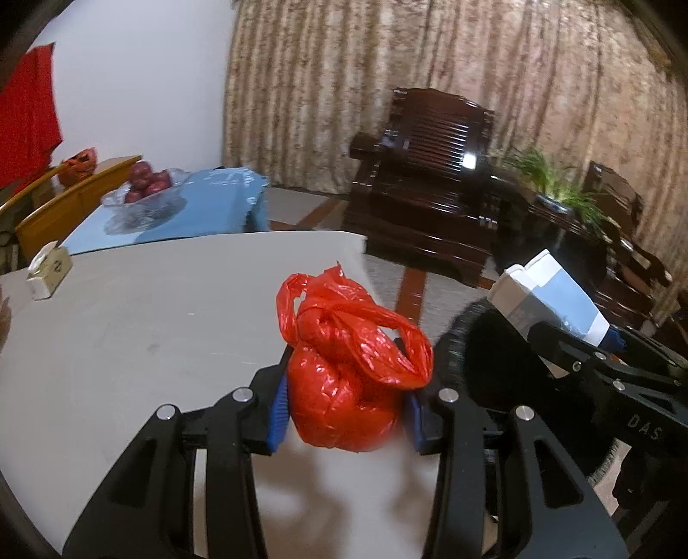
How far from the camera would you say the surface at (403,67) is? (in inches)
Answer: It's roughly 54.6 inches from the lens.
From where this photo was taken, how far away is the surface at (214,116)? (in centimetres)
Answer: I'd say 183.0 centimetres.
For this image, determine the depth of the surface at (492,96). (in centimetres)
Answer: That's 132.5 centimetres.
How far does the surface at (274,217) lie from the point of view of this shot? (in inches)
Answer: Depth: 67.2 inches.
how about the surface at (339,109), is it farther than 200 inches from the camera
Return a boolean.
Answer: False
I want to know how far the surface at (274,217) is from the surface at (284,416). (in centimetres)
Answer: I get 176.1 centimetres.
